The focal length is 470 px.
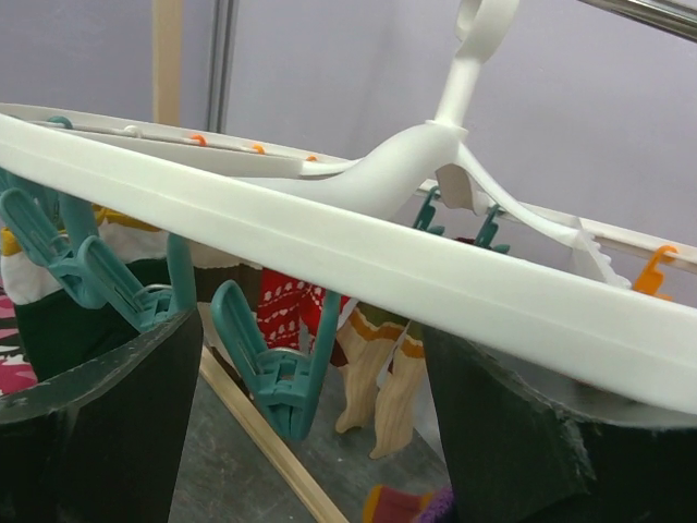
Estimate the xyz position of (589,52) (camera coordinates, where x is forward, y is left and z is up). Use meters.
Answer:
(0.434, -0.215, 0.187)

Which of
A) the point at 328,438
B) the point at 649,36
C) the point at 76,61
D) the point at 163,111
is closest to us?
the point at 649,36

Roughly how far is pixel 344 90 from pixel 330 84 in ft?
0.099

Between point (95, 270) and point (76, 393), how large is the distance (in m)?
0.135

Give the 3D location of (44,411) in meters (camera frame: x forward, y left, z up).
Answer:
(0.066, 0.045, -0.022)

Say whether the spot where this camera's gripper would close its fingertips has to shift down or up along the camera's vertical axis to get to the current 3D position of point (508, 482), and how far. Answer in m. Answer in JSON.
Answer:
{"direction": "down", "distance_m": 0.022}

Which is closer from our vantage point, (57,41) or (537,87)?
(537,87)

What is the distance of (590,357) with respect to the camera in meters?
0.104

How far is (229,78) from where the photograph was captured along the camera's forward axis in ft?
2.776

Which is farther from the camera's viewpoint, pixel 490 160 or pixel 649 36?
pixel 490 160

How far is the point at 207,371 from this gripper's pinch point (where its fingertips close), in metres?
0.539

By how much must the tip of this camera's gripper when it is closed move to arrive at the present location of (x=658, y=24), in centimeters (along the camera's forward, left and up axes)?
(3.7, -12.9, 10.7)

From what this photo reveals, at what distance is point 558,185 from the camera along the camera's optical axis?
483 mm

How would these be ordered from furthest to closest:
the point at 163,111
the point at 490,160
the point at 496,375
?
1. the point at 490,160
2. the point at 163,111
3. the point at 496,375

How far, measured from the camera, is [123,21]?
2.285 feet

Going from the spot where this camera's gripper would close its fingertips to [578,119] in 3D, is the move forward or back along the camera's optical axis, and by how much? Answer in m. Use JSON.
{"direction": "forward", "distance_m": 0.307}

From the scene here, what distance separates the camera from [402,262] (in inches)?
4.64

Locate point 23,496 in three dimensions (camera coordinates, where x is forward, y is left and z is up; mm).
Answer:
(57, 42, -30)

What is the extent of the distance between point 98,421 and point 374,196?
0.473 ft

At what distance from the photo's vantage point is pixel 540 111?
47.8 centimetres

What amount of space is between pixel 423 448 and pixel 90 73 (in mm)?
752

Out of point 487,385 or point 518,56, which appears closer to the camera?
point 487,385

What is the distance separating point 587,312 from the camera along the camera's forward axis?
0.105 meters

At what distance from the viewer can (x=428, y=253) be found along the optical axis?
116 millimetres

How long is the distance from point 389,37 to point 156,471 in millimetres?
589

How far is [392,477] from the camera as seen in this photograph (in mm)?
608
